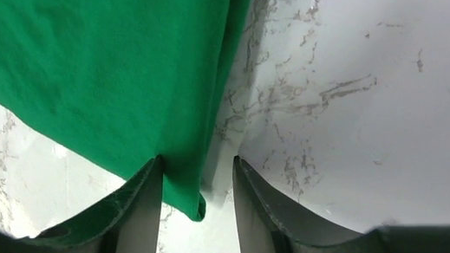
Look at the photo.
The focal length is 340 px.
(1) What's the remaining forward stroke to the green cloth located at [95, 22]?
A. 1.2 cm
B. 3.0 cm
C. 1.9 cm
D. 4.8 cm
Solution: D
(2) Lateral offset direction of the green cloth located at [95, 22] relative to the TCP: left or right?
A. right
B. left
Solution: B
